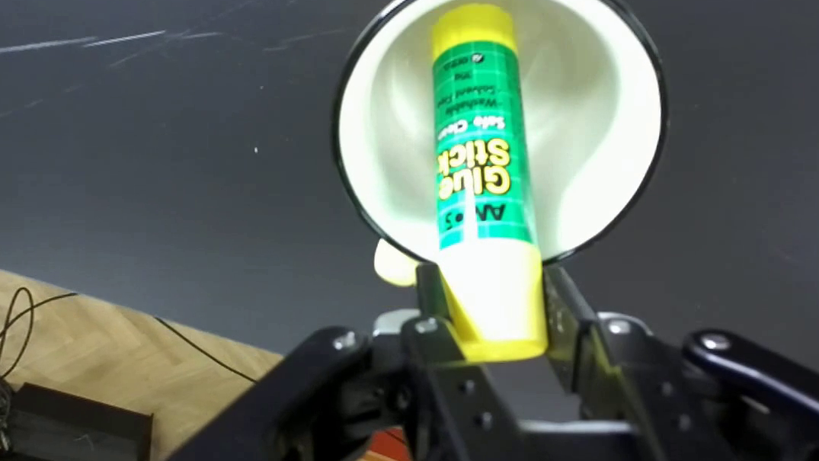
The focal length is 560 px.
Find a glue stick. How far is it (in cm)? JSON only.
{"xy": [490, 258], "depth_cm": 15.8}
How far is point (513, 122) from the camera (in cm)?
17.2
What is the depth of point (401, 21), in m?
0.15
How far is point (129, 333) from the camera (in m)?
1.38
